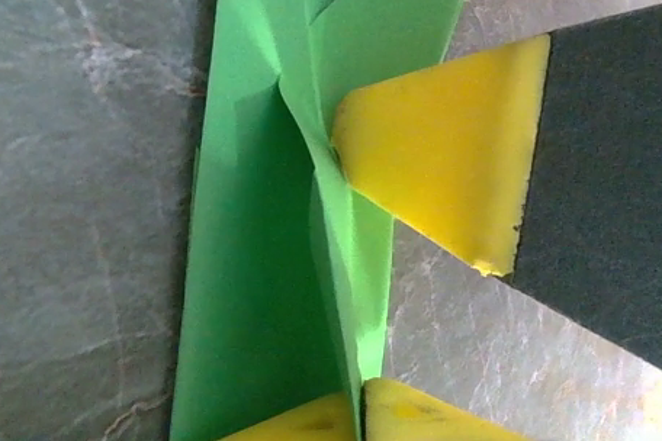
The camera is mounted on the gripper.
If the jaws kept going straight ahead, would they pass within 4 cm of the green paper sheet at (337, 3)? Write 1 for yes and 0 for no.

0

How far in the gripper's pointing direction does the green paper sheet at (337, 3) lie beyond the fingertips? (in centimetres) Digits only.

4.1

